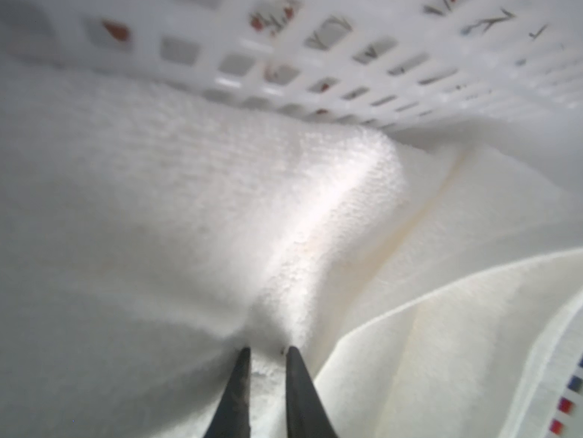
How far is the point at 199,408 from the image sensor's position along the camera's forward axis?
8.9 centimetres

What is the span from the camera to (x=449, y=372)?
13.8 cm

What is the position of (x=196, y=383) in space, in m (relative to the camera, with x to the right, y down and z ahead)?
(-0.034, 0.055, 0.088)

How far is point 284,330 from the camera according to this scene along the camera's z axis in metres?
0.097

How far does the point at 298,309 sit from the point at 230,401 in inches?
1.51

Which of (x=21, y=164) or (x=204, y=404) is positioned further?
(x=204, y=404)

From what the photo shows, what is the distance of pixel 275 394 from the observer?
10.3 cm

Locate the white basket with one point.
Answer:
(298, 64)

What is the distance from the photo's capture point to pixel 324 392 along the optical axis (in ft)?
0.425

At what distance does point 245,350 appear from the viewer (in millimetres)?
93

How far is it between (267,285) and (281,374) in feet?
0.125

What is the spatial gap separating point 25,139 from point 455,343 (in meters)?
0.180

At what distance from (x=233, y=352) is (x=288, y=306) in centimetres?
2.6

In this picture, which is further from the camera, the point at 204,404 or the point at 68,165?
the point at 204,404

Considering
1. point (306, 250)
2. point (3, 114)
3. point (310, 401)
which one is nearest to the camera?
point (3, 114)

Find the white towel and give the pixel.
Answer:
[182,189]

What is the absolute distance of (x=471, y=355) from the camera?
13.6 cm

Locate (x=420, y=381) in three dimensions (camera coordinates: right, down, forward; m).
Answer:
(0.068, 0.081, 0.141)

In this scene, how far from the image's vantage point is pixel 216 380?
0.090 meters
